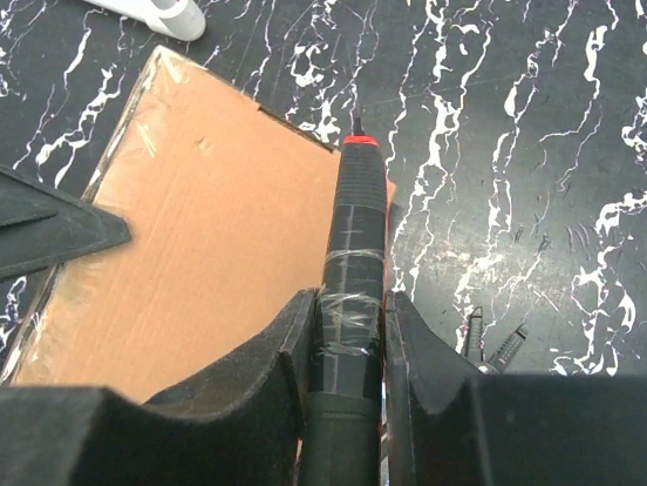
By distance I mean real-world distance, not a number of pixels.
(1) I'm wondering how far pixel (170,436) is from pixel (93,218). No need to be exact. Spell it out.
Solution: ten inches
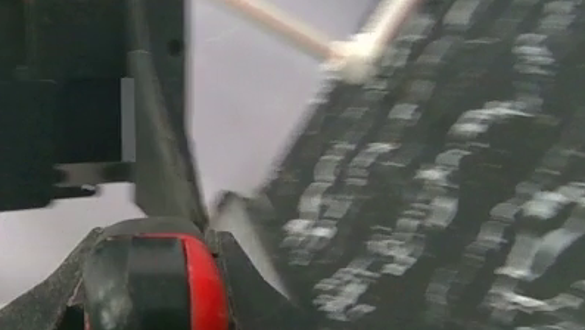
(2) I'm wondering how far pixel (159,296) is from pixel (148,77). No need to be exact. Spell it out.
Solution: six inches
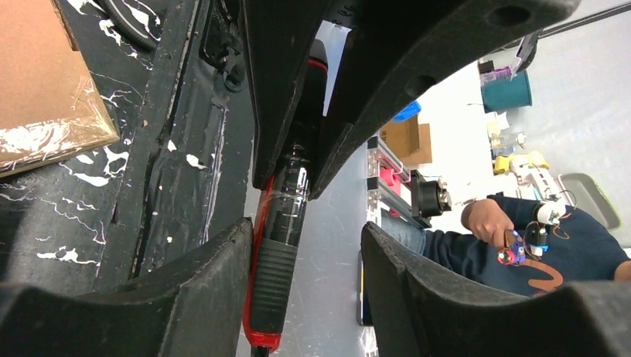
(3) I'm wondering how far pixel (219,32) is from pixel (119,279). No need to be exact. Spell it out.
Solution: twelve inches
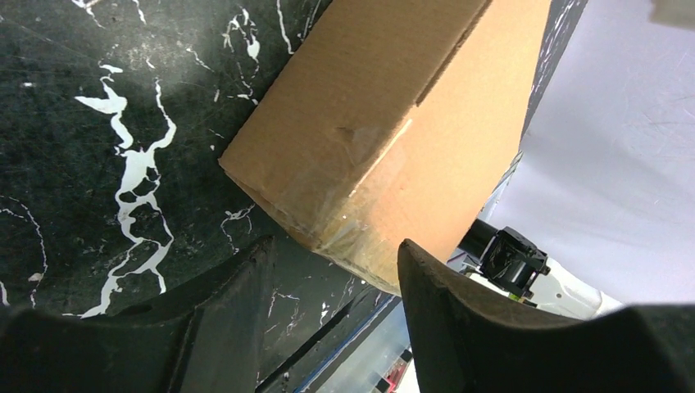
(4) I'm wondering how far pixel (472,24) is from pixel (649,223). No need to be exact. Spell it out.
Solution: thirty inches
